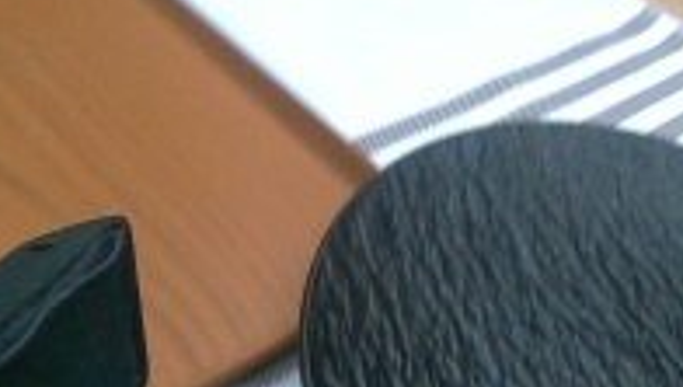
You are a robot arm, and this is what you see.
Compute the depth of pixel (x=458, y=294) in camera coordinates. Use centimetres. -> Approx. 24.1 centimetres
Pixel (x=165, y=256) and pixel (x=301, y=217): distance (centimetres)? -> Approx. 5.0 centimetres
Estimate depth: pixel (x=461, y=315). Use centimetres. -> Approx. 23.5 centimetres
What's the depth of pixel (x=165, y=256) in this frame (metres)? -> Approx. 0.266 metres
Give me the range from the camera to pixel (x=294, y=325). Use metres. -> Approx. 0.241 metres
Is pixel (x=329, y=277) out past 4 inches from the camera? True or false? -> True
